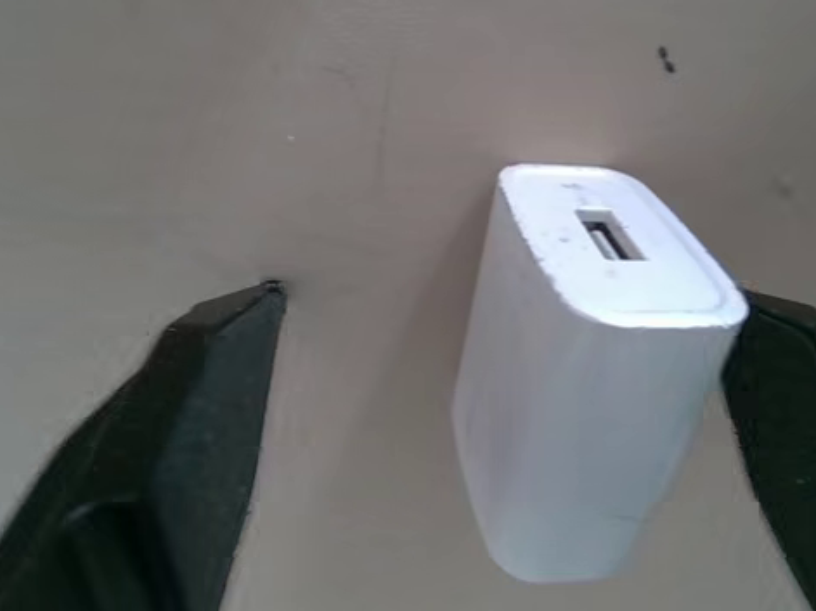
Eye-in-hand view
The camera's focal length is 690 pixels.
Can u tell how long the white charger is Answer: 6.0 cm
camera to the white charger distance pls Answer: 7.9 cm
